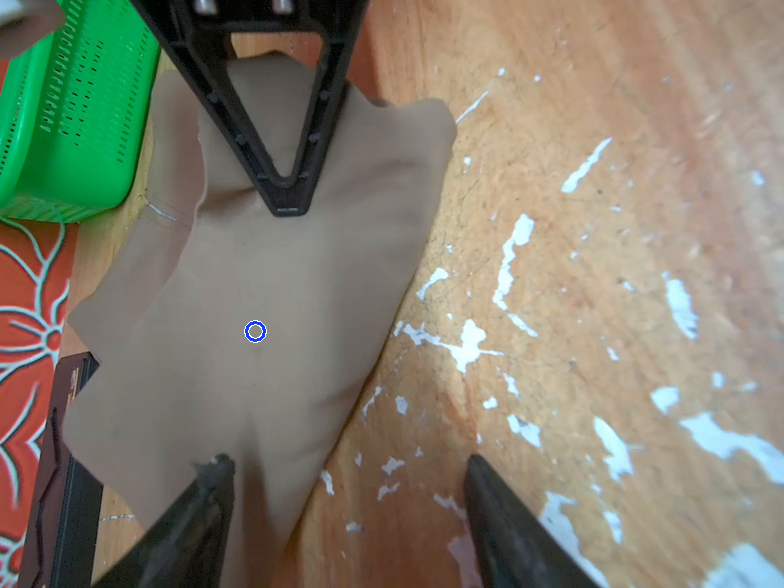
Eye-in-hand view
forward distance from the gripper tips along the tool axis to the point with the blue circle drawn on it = 1.8 inches.
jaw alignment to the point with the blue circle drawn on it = 1.5 inches left, then 0.5 inches up.
